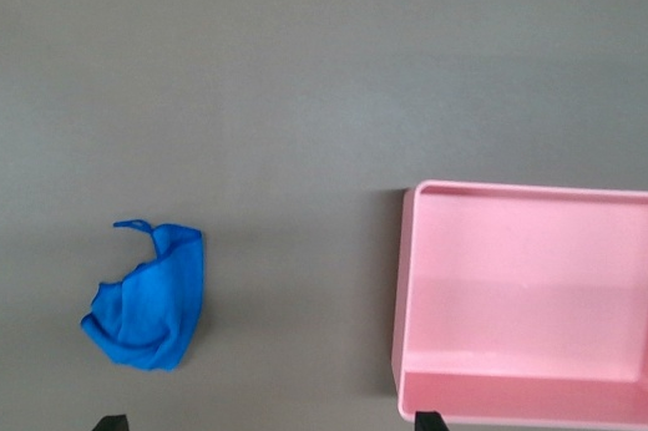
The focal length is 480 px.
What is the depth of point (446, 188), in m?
0.537
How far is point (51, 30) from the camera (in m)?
0.531
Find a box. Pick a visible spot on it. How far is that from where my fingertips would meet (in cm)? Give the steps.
Where the fingertips would meet: at (272, 421), depth ≈ 16.4 cm
Box: at (548, 300), depth ≈ 56.7 cm
Forward = object depth − fingertip depth = 56.7 − 16.4 = 40.3 cm
Right of the fingertips ≈ 30.0 cm
Down from the fingertips ≈ 0.5 cm
Total distance = √(forward² + right² + down²) = √(40.3² + 30.0² + 0.5²) = 50.2 cm
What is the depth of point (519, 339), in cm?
57.5
